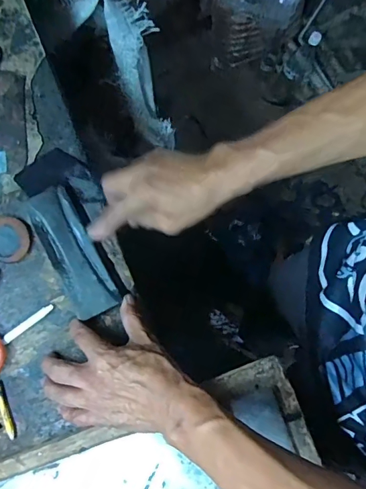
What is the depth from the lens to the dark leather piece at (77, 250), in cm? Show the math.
Edges: (46, 189), (105, 312)
Actual size across the line of sight: about 15.1 cm
Size in the image = sqrt((105 - 46)^2 + (312 - 189)^2) = 136 px
Focal length: about 430 px
Depth = focal length * actual size / size in the image = 430 * 15.1 / 136 = 47.7 cm
